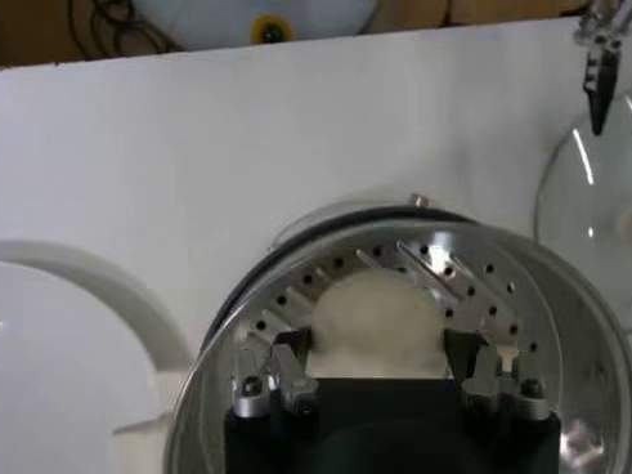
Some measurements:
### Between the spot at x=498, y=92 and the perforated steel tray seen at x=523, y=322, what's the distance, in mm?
Roughly 254 mm in a straight line.

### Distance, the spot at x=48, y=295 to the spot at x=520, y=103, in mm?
Best guess: 510 mm.

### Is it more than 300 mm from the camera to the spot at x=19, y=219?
yes

